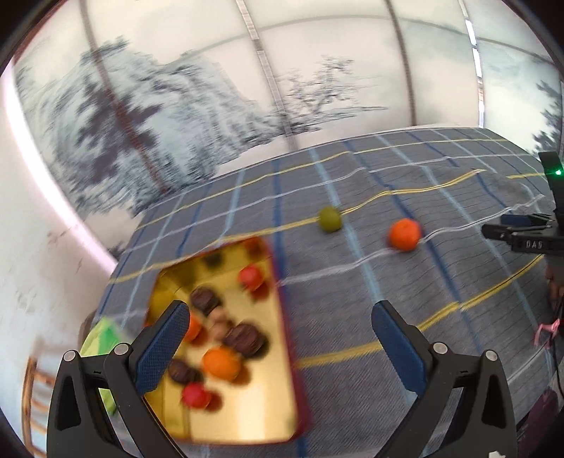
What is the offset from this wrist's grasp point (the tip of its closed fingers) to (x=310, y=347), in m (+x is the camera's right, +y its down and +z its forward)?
(0.031, 0.078, 0.074)

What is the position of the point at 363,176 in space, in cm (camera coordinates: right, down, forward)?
(16.5, -12.5, 39.6)

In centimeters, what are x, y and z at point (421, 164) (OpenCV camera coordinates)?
(30.9, -16.4, 38.2)

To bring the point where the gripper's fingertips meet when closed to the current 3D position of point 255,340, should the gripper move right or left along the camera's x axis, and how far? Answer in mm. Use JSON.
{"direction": "left", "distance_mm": 26}

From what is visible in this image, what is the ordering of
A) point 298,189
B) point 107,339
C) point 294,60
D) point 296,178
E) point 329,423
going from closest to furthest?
point 329,423 → point 107,339 → point 298,189 → point 296,178 → point 294,60

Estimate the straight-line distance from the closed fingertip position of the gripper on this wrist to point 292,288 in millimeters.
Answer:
140

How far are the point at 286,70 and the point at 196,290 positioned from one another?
0.677 metres

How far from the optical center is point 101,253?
81.5 cm

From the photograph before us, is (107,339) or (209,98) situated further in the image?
(209,98)

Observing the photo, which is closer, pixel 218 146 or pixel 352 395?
pixel 352 395

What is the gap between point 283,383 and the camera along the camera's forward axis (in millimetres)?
183

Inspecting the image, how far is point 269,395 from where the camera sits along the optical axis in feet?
0.579

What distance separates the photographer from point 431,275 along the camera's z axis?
21.0cm

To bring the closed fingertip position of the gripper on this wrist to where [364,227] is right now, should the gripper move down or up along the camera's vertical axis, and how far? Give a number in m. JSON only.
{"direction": "up", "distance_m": 0.053}

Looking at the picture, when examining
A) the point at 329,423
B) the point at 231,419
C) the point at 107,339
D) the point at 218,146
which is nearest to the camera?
the point at 329,423

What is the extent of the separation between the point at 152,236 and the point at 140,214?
0.363 m

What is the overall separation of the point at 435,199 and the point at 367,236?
0.157 metres

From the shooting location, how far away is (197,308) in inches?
10.31

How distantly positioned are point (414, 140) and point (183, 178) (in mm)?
768

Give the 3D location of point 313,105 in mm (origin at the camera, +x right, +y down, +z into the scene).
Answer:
(109, -451, 624)

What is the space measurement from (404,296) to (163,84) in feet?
2.639

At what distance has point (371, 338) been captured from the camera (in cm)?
19.0

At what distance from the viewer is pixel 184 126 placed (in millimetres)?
597

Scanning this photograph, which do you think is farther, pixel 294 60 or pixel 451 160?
pixel 294 60

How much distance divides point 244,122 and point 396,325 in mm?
720

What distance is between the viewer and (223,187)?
565 millimetres

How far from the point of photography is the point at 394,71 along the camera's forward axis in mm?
517
